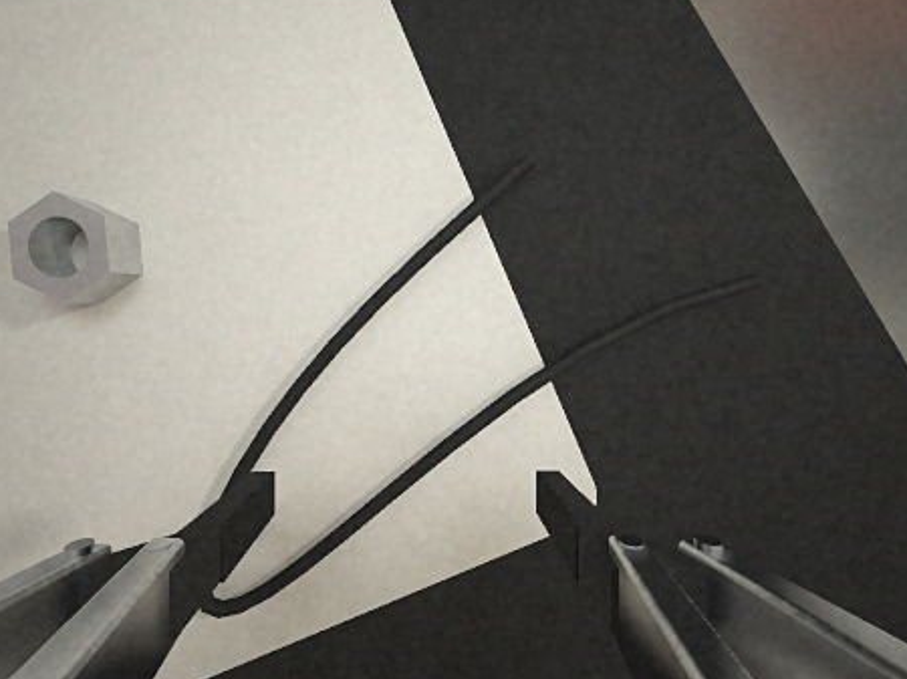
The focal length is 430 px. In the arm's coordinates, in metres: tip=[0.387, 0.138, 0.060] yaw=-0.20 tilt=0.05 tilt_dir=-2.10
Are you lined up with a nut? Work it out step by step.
Nut: at (53, 244)
Going straight down, the gripper lands at: (413, 428)
Offset right in the image ~ -0.152 m
Offset up in the image ~ 0.080 m
Image right, in the arm's axes = (cos(yaw), sin(yaw)) = (cos(-0.20), sin(-0.20)) = (0.980, -0.199)
Image up, in the arm's axes = (-sin(yaw), cos(yaw)) = (0.199, 0.980)
Move = offset right * image right + offset up * image up = -0.152 * (0.980, -0.199) + 0.080 * (0.199, 0.980) = (-0.133, 0.109) m
Target = tip + move = (0.387, 0.138) + (-0.133, 0.109) = (0.254, 0.247) m
Distance to move = sqrt((-0.133)**2 + 0.109**2) = 0.172 m
Lined up (within 0.02 m)? 0.172 >= 0.02, so no
